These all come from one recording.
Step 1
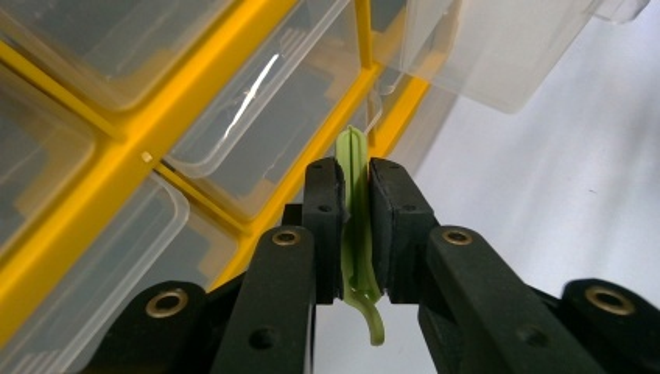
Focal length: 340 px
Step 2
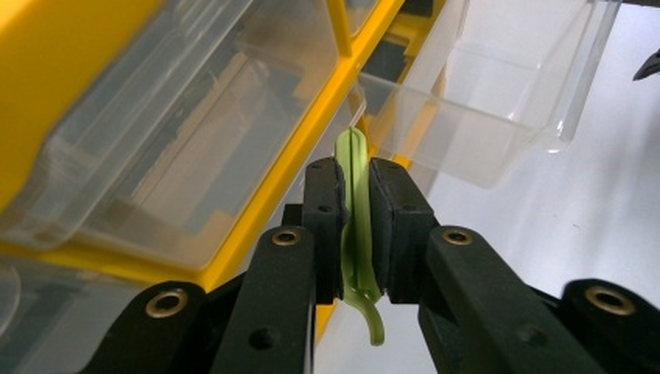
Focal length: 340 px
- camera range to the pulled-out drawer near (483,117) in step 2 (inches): 6.3
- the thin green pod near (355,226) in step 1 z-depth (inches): 4.0
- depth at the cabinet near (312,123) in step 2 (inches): 6.1
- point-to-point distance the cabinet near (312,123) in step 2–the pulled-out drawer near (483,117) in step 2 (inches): 3.2
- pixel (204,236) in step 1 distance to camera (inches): 5.8
